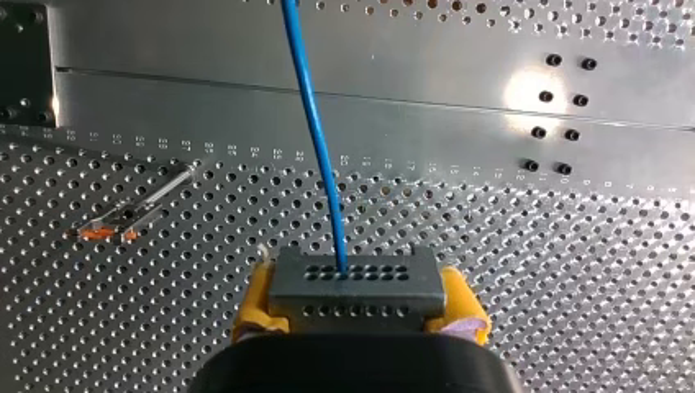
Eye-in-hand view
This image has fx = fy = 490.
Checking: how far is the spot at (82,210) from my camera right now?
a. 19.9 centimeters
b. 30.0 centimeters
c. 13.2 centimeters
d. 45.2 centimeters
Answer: d
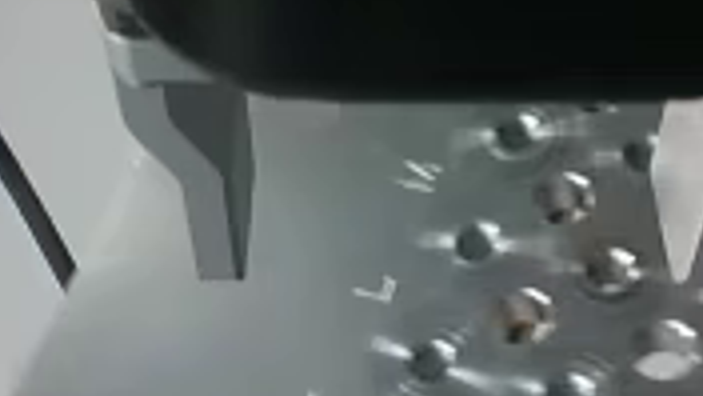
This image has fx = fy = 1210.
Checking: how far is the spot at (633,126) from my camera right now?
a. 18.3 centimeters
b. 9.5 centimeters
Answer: a
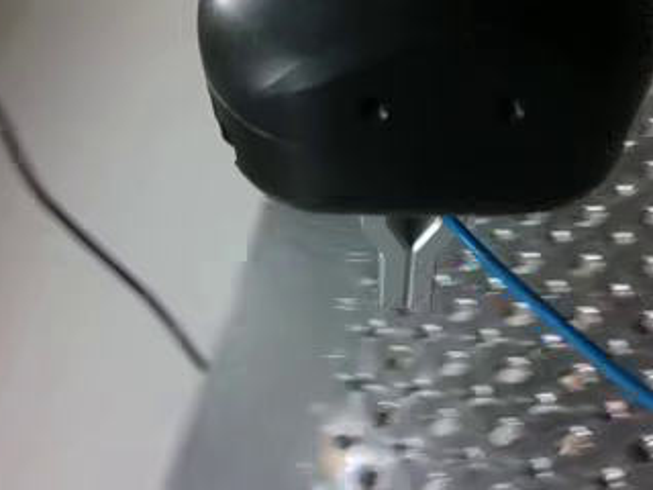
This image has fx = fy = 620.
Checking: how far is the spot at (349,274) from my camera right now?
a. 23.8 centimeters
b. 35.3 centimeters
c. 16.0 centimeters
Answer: a
